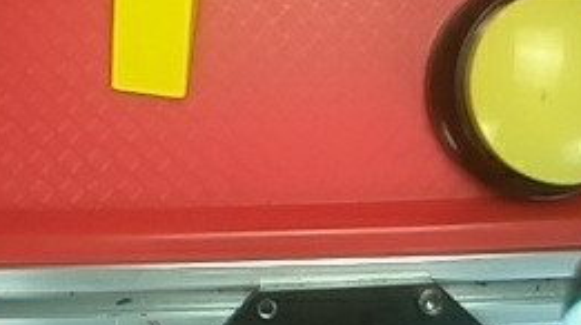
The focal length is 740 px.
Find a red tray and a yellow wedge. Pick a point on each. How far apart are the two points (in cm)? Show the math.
Red tray: at (306, 199), depth: about 28.3 cm
Yellow wedge: at (159, 10), depth: about 27.4 cm
Difference across the image: about 9.0 cm
Depth difference = 28.3 - 27.4 = 0.9 cm
Distance = sqrt(difference across the image^2 + depth difference^2) = sqrt(9.0^2 + 0.9^2) = 9.0 cm
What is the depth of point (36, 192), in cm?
28.0
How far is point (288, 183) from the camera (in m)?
0.283
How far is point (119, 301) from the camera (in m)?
0.284
